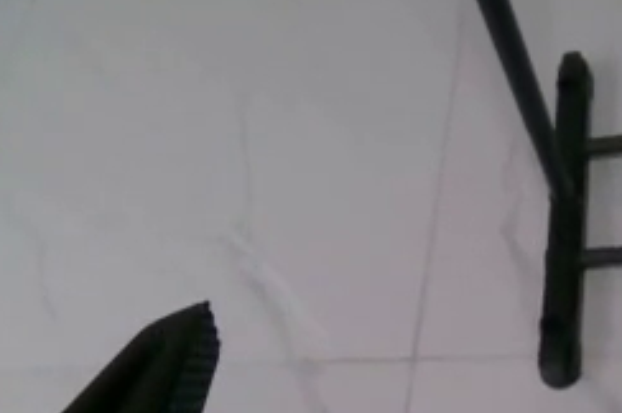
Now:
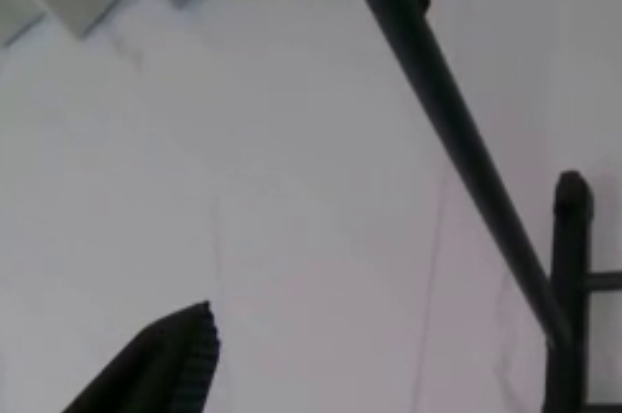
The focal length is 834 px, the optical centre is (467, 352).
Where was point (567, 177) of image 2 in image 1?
[569, 57]
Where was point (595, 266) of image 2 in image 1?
[594, 133]
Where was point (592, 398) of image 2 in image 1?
[591, 244]
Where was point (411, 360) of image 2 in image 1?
[425, 224]
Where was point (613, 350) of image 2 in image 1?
[610, 205]
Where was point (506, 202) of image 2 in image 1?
[513, 22]
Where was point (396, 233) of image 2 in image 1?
[411, 117]
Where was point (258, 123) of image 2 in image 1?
[282, 29]
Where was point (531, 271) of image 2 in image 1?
[536, 104]
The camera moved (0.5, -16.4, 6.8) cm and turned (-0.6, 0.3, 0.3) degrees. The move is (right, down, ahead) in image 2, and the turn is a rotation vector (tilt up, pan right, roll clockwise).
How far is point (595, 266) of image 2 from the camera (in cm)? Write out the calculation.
Same point in image 1: (594, 133)
Lens distortion: small
Corrected for the turn = (594, 133) rotated by (0.6, -0.3, -0.3) degrees = (589, 123)
Parallax in y = 123 - 266 = -143 px
Pixels from centre = 123 - 352 = -229 px
Depth = (focal length * move down - pixels from centre * move ahead) / parallax = (834 * (-16.4) - (-229) * 6.8) / (-143) = (-13677.6 - (-1557.2)) / (-143) = -12120.4 / (-143) = 84.8 cm
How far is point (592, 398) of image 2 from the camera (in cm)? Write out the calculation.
Same point in image 1: (591, 244)
Lens distortion: small
Corrected for the turn = (591, 244) rotated by (0.6, -0.3, -0.3) degrees = (586, 235)
Parallax in y = 235 - 398 = -163 px
Pixels from centre = 235 - 352 = -117 px
Depth = (focal length * move down - pixels from centre * move ahead) / parallax = (834 * (-16.4) - (-117) * 6.8) / (-163) = (-13677.6 - (-795.6)) / (-163) = -12882 / (-163) = 79.0 cm
